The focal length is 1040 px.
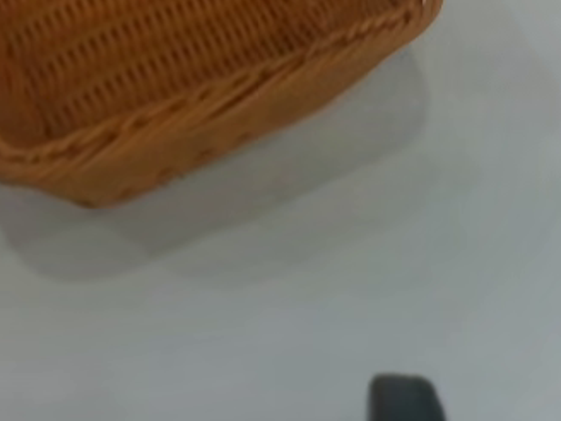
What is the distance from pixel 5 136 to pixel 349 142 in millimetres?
161

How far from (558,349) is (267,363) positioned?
119 mm

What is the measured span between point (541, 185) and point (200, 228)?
0.15m

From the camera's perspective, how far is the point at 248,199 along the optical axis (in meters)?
0.45

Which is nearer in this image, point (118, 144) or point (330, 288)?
point (118, 144)

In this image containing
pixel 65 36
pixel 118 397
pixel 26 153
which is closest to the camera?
pixel 26 153

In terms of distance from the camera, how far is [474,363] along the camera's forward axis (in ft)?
1.40

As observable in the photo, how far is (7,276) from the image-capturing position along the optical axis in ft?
1.42

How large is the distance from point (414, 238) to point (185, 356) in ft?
0.36

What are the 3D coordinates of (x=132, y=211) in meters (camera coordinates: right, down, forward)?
(-0.064, 0.000, 0.447)

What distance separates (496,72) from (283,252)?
0.13 metres

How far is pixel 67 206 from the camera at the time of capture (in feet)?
1.47

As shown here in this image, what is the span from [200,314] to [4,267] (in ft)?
0.28

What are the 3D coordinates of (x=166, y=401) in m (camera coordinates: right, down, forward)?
(-0.045, 0.076, 0.415)

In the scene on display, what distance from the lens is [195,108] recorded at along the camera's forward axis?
0.36 meters

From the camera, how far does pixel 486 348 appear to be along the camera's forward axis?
43.0 cm

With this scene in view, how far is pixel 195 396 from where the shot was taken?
0.42 m

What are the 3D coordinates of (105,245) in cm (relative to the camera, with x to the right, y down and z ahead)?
(-7.5, 1.5, 44.1)

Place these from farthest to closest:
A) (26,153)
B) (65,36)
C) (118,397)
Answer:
(65,36), (118,397), (26,153)

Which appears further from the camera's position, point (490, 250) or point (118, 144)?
point (490, 250)

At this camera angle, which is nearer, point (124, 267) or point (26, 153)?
point (26, 153)

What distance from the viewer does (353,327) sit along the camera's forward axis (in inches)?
16.96

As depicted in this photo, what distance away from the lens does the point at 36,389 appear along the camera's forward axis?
1.361 ft
